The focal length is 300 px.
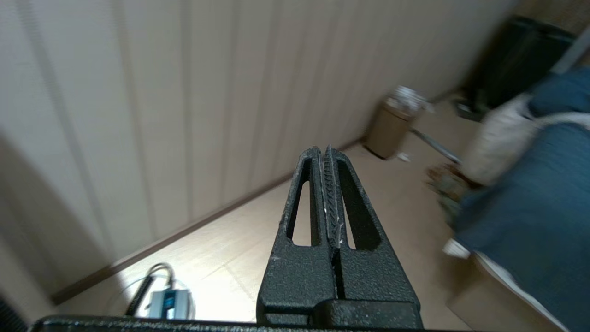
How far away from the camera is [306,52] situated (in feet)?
2.587

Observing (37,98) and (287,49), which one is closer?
(37,98)

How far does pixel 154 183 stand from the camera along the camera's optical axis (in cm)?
70.0

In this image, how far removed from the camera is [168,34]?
0.526 meters

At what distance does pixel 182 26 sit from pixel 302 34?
311 millimetres

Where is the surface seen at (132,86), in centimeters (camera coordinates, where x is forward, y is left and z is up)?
(53.6, 30.4, 14.4)

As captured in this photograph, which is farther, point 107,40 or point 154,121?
point 154,121

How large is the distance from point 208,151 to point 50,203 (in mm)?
332

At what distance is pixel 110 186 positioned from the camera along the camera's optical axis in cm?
62.5

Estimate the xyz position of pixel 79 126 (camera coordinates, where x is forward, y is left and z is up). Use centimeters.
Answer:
(51.1, 38.2, 6.8)

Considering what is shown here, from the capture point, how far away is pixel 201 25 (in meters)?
0.557

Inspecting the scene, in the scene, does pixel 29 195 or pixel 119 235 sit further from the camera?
pixel 119 235

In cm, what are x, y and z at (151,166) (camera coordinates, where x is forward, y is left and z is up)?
(66.5, 33.1, -0.2)

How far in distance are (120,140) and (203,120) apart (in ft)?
0.582

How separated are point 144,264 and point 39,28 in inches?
24.69

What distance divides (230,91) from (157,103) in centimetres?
17.0

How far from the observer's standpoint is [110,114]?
1.763 ft

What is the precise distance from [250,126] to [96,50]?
40.4 cm

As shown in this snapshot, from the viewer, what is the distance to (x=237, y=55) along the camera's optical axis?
650 millimetres

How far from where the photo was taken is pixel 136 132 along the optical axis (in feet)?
1.950

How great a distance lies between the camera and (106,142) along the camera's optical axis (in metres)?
0.562
